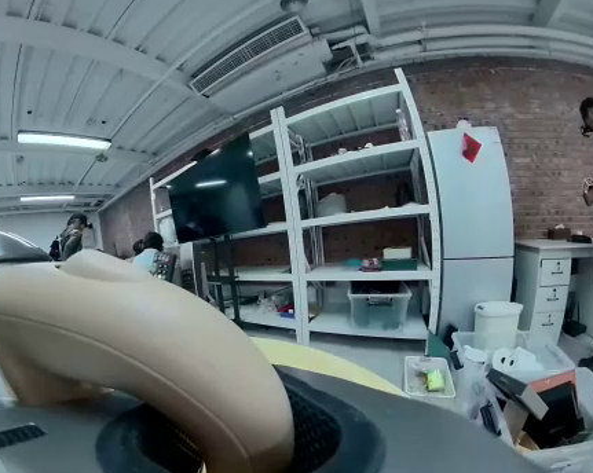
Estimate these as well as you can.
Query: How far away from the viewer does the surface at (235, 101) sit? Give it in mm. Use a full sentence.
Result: The distance between the lens and the surface at (235, 101) is 2210 mm.
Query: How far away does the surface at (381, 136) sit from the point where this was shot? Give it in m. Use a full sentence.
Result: From the viewpoint of this photo, the surface at (381, 136) is 1.990 m away.
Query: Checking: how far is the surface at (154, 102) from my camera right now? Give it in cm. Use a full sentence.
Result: Relative to the camera, the surface at (154, 102) sits at a depth of 209.8 cm.
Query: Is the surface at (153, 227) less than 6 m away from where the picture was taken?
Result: yep
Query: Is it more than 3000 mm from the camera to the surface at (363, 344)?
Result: nope
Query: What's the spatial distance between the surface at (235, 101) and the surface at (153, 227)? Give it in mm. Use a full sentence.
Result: The Euclidean distance from the surface at (235, 101) to the surface at (153, 227) measures 2818 mm.
